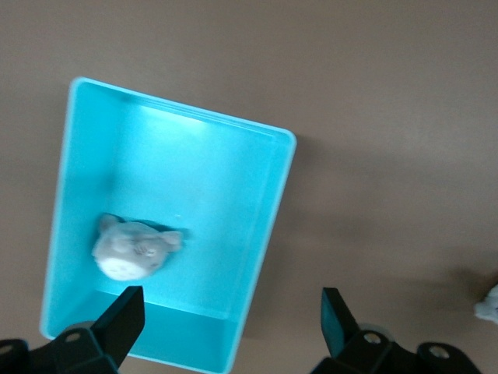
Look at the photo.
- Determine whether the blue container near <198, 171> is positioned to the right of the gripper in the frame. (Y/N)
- N
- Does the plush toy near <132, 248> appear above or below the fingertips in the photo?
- above
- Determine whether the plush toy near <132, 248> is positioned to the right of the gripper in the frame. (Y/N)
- N
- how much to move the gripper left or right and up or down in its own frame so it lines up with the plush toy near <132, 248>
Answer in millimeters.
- 141 mm left and 31 mm down
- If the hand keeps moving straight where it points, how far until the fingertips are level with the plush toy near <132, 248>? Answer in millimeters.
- around 216 mm
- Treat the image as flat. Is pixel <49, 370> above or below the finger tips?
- below
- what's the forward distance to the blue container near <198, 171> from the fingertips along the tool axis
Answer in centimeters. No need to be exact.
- around 27 cm
